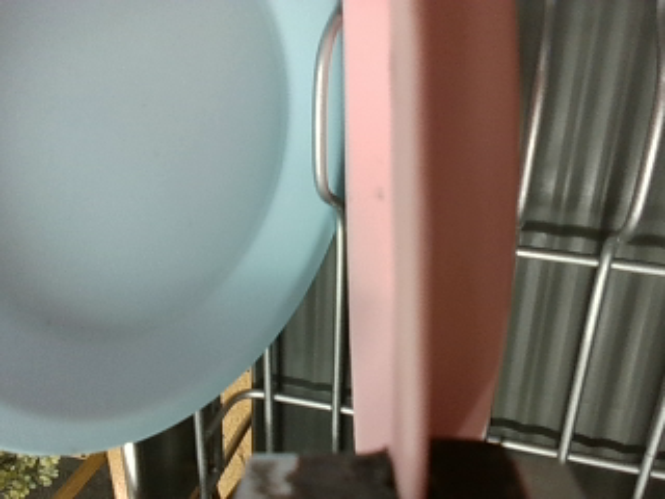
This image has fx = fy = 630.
Does the gap between the lens and the spot at pixel (605, 129) exceed 10 centimeters?
A. No B. Yes
Answer: B
Give the depth of the spot at pixel (587, 59) relative to the camera.
A. 9 centimeters B. 13 centimeters C. 32 centimeters D. 21 centimeters
Answer: D
the spot at pixel (260, 50) or the spot at pixel (123, 427) nearer to camera
A. the spot at pixel (260, 50) B. the spot at pixel (123, 427)
Answer: B
Estimate how far the spot at pixel (566, 292) lies from the spot at pixel (123, 427) in the physical scene.
A. 28 centimeters B. 50 centimeters C. 89 centimeters D. 16 centimeters
Answer: D
Can you tell how far the spot at pixel (158, 475) is from the camera?
A. 98 centimeters B. 48 centimeters C. 12 centimeters D. 23 centimeters
Answer: D
Give me the range from the camera to the spot at pixel (104, 142).
A. 16 centimeters B. 32 centimeters
Answer: A
What distance is there between the spot at pixel (260, 50) and the spot at pixel (587, 59)?
A. 5 centimeters B. 22 centimeters C. 10 centimeters D. 2 centimeters
Answer: C
